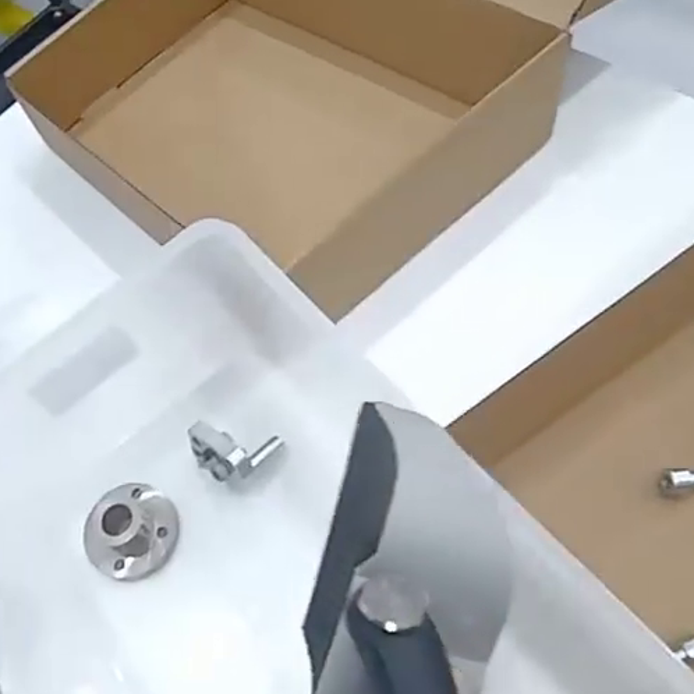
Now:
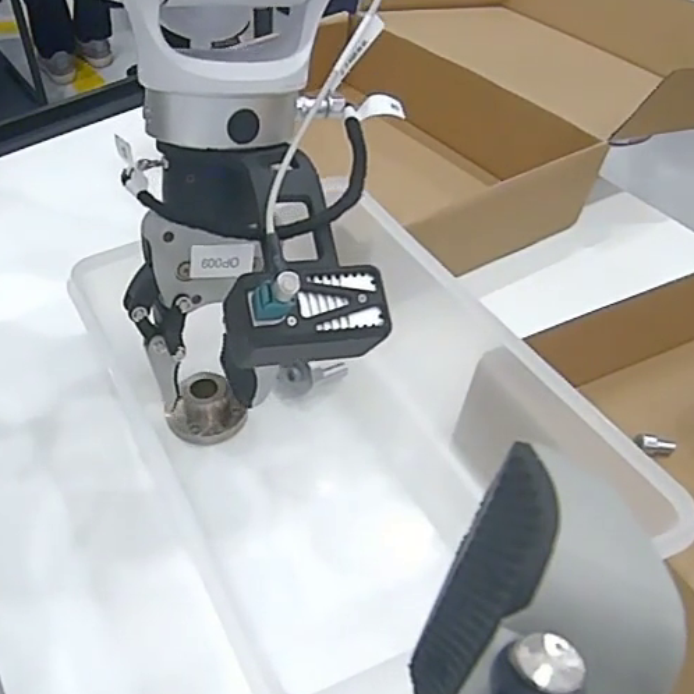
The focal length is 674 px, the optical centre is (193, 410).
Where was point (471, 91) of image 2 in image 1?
out of view
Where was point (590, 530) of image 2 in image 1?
moved
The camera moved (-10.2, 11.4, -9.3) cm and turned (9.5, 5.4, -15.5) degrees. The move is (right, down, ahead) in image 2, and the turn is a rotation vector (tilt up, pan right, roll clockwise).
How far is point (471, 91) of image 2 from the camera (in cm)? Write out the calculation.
Match in image 1: out of view, so can't triangulate
Depth by eye: about 57.8 cm
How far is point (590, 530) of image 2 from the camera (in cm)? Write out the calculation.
Match in image 1: it moved, so can't triangulate
Depth by eye: about 8.4 cm
